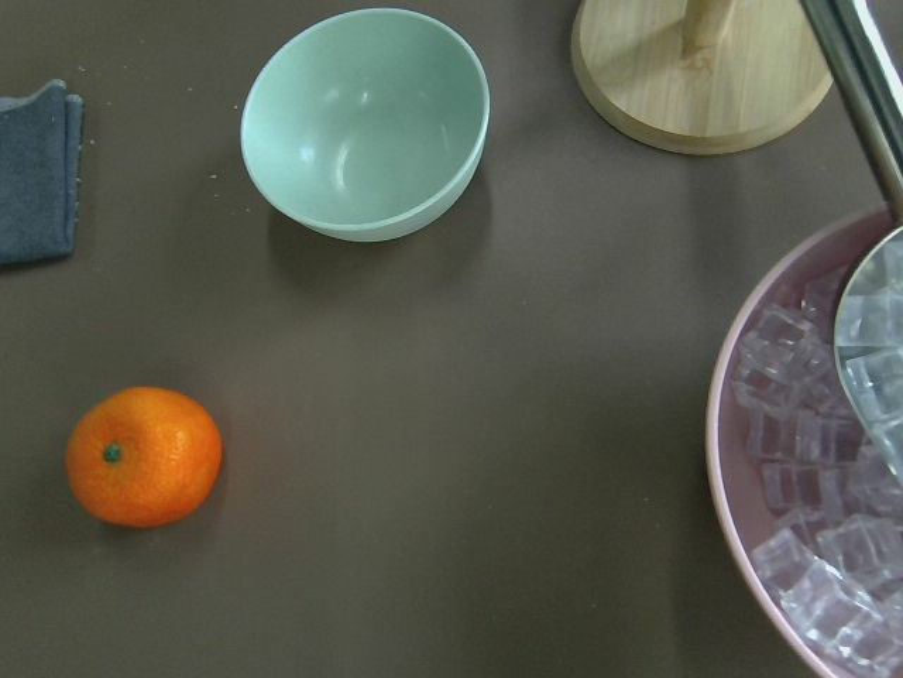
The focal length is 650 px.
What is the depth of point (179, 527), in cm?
35.6
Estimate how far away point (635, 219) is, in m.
0.364
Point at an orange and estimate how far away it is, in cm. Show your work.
Pixel: (146, 448)
Opposite edges: (143, 387), (143, 526)
Size in the image = 526 - 387 = 139 px
Actual size ≈ 6.8 cm
Distance from the camera = focal length · actual size / size in the image = 650 · 6.8 / 139 = 31.8 cm
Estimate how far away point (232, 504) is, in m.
0.355
